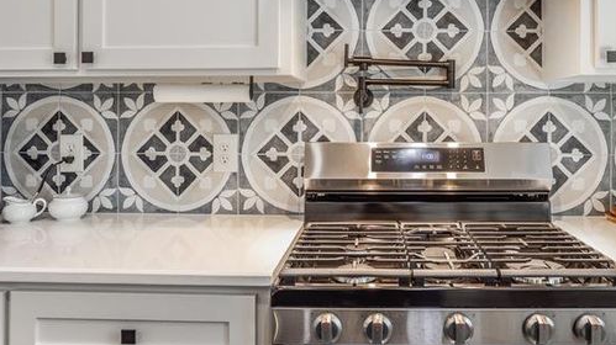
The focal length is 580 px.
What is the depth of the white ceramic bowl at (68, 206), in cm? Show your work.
Edge pixels: (47, 207), (89, 207)
Physical size: about 13.4 cm
Size in pixels = 89 - 47 = 42 px
Depth = focal length * physical size / size in pixels = 580 * 13.4 / 42 = 185.0 cm
